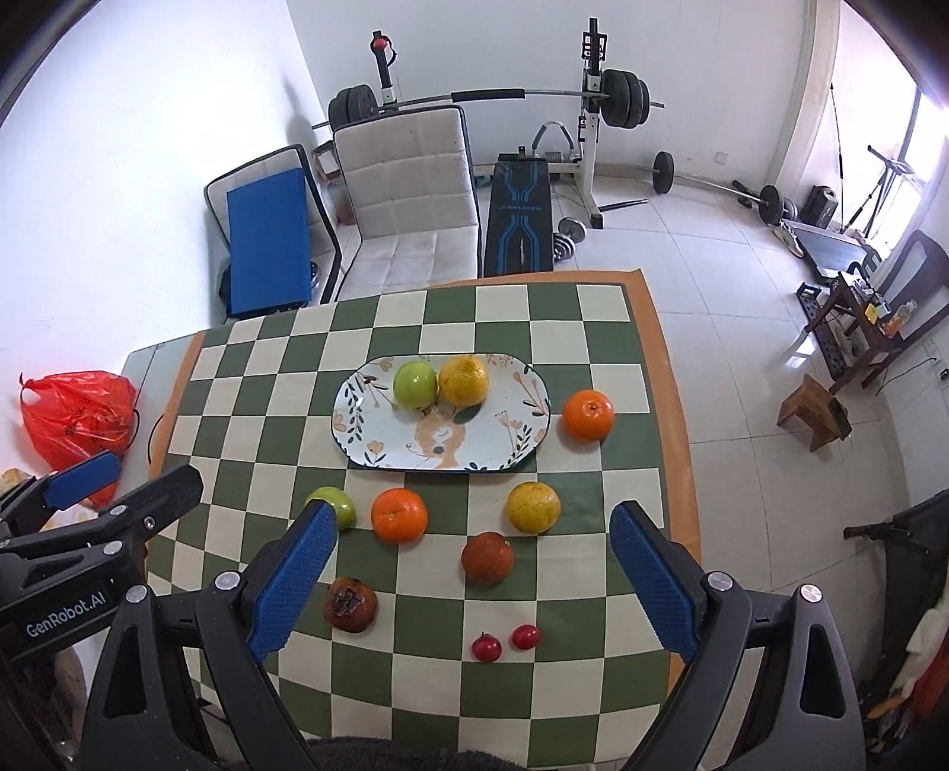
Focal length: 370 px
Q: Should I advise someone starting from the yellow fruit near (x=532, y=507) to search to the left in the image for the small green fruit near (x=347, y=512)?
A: yes
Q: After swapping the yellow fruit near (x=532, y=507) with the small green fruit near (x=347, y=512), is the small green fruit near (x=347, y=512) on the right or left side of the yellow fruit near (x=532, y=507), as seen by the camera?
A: right
